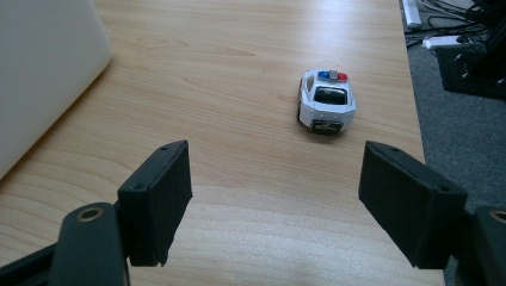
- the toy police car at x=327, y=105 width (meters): 0.039
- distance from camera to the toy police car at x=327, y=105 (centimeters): 18.4
